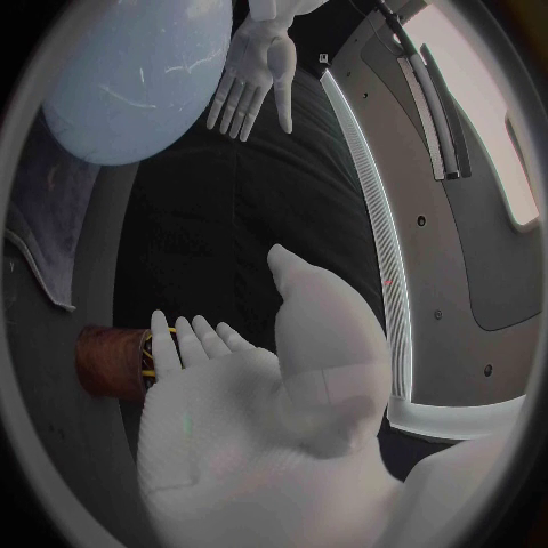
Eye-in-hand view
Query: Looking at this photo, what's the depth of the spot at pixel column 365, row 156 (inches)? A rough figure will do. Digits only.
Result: 54
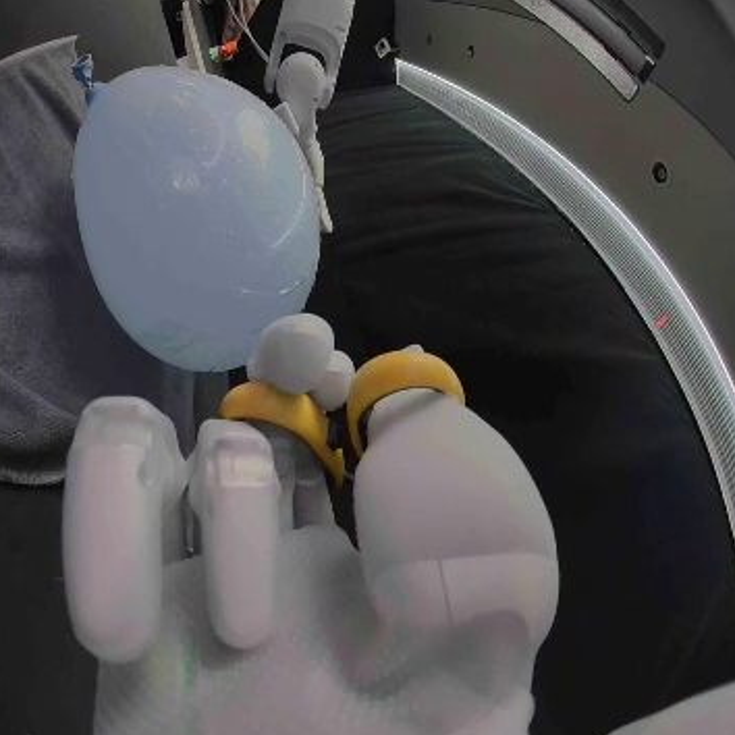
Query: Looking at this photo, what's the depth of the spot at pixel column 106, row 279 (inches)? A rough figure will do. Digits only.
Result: 5
